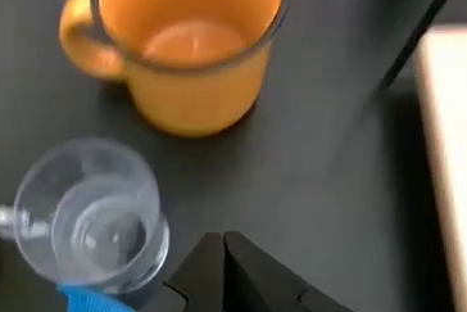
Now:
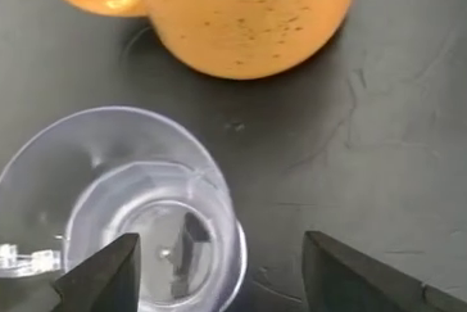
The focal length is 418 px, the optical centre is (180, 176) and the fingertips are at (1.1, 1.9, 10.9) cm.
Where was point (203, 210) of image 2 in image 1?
[143, 214]
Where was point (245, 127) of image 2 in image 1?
[181, 163]
